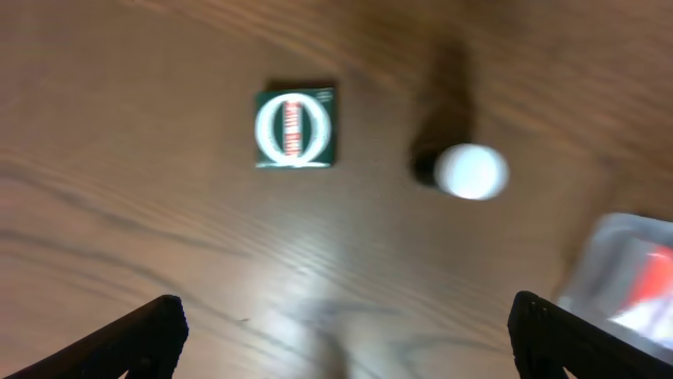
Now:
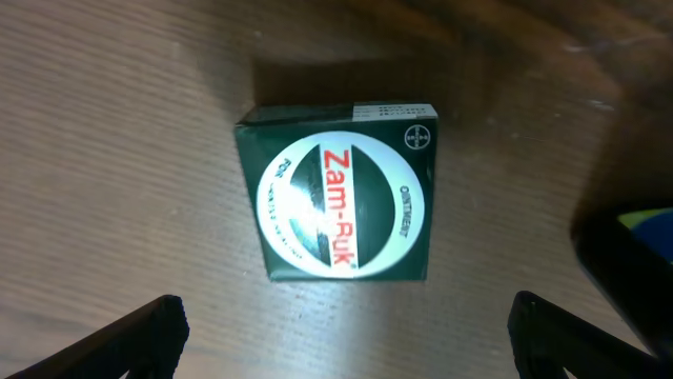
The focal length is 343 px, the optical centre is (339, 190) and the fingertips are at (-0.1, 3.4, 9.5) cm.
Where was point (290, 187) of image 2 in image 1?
[271, 116]
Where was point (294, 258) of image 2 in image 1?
[269, 151]
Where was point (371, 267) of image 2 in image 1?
[305, 157]
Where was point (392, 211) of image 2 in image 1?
[316, 128]
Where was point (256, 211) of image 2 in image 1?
[255, 127]
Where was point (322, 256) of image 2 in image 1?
[282, 150]
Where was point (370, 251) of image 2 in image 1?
[304, 148]
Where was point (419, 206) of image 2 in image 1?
[329, 126]
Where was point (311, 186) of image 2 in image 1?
[280, 116]
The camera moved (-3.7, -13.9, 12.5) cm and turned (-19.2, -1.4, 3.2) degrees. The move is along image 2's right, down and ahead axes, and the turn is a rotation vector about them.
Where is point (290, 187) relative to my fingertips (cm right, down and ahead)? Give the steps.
Same point in image 1: (271, 116)
Lens distortion: small
Without the rotation = (271, 116) rotated by (19.2, 1.4, -3.2) degrees = (263, -14)
Disparity in y = -14 - 187 = -201 px
Pixels from centre = -14 - 190 = -204 px
Depth = (focal length * move down - pixels from centre * move ahead) / disparity = (343 * (-13.9) - (-204) * 12.5) / (-201) = (-4767.7 - (-2550)) / (-201) = -2217.7 / (-201) = 11.0 cm
Right of the camera = (x - centre x) * depth / focal length = (290 - 339) * 11.0 / 343 = -1.6 cm
Down from the camera = (y - centre y) * depth / focal length = (187 - 190) * 11.0 / 343 = -0.1 cm
Offset = (right, down, depth) - fingertips = (-1.6, -0.1, 11.0) - (-0.1, 3.4, 9.5) = (-1.5, -3.5, 1.5) cm
Between the fingers? no
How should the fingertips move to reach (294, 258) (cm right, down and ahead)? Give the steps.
Same point in image 1: (269, 151)
Lens distortion: small
Without the rotation = (269, 151) rotated by (19.2, 1.4, -3.2) degrees = (266, 30)
Disparity in y = 30 - 258 = -228 px
Pixels from centre = 30 - 190 = -160 px
Depth = (focal length * move down - pixels from centre * move ahead) / disparity = (343 * (-13.9) - (-160) * 12.5) / (-228) = (-4767.7 - (-2000)) / (-228) = -2767.7 / (-228) = 12.1 cm
Right of the camera = (x - centre x) * depth / focal length = (294 - 339) * 12.1 / 343 = -1.6 cm
Down from the camera = (y - centre y) * depth / focal length = (258 - 190) * 12.1 / 343 = 2.4 cm
Offset = (right, down, depth) - fingertips = (-1.6, 2.4, 12.1) - (-0.1, 3.4, 9.5) = (-1.5, -1.0, 2.6) cm
Between the fingers? no
